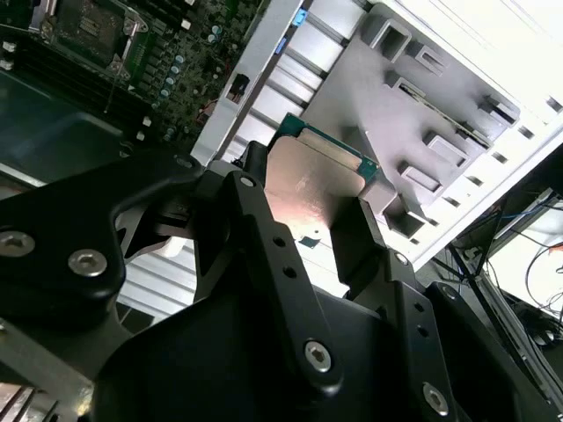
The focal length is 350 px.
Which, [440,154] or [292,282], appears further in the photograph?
[440,154]

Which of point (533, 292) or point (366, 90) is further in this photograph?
point (533, 292)

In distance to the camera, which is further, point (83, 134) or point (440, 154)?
point (440, 154)

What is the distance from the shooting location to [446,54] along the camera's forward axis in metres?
0.37

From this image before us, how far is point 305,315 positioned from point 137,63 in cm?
38.0

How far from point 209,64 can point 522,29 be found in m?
0.33

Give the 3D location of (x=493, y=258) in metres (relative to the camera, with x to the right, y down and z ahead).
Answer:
(0.892, 0.207, 1.442)

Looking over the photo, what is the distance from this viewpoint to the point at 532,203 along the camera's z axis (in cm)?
116.1

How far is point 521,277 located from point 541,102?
54.50 inches

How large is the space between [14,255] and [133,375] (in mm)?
29

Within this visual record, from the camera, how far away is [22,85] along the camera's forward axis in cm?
37.3

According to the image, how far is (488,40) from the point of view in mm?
367

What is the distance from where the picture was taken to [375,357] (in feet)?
0.25

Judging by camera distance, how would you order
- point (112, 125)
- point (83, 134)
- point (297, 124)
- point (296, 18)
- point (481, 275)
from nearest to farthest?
point (297, 124) < point (296, 18) < point (83, 134) < point (112, 125) < point (481, 275)

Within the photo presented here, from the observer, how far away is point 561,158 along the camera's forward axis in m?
1.12

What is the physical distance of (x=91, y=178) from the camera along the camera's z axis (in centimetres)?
8.3

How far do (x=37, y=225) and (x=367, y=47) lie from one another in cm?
37.7

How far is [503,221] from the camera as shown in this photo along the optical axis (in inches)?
50.24

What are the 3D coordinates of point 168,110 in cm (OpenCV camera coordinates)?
(-12.6, -11.2, 39.4)

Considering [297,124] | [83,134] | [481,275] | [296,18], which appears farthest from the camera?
[481,275]

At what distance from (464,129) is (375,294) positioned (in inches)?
14.22

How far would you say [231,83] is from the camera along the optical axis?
0.768ft

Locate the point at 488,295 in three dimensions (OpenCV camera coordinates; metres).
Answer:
(0.699, 0.290, 1.158)
